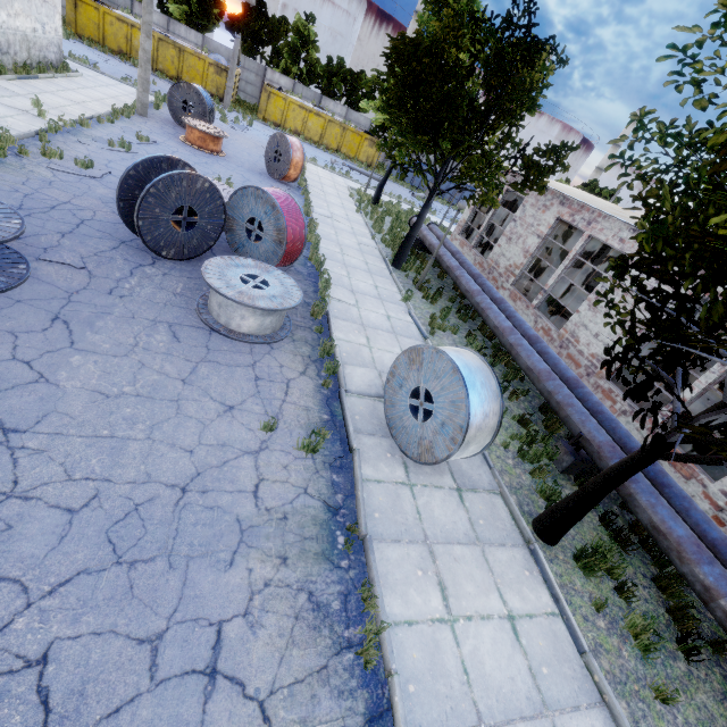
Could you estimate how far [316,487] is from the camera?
542cm

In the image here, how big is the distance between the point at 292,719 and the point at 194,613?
1.35m

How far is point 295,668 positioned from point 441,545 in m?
2.61

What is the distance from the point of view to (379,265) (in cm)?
1462

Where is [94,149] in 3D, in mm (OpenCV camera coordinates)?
(-8955, -7138, 12117)

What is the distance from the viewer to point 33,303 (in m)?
6.00

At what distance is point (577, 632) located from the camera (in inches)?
203

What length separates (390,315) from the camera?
37.0 feet

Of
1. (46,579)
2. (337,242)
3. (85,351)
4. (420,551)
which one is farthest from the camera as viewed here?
(337,242)

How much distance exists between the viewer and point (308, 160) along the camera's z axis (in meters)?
25.8

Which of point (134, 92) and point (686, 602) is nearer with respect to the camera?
point (686, 602)

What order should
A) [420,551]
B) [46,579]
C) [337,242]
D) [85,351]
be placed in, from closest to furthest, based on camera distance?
1. [46,579]
2. [420,551]
3. [85,351]
4. [337,242]

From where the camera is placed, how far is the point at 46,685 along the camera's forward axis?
2.97 m

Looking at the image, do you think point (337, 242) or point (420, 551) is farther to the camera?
point (337, 242)

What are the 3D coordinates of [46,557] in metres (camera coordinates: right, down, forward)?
(-3.14, 1.92, 3.60)

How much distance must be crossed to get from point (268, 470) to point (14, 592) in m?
2.75

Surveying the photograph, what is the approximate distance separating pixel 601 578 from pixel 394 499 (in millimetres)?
3972

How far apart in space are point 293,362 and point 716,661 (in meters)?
8.83

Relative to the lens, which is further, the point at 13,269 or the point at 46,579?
the point at 13,269

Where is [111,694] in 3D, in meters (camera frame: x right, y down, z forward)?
(-2.13, 2.80, 3.08)

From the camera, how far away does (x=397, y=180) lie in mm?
37156

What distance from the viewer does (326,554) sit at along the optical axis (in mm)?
4723

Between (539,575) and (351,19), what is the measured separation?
78.0 m
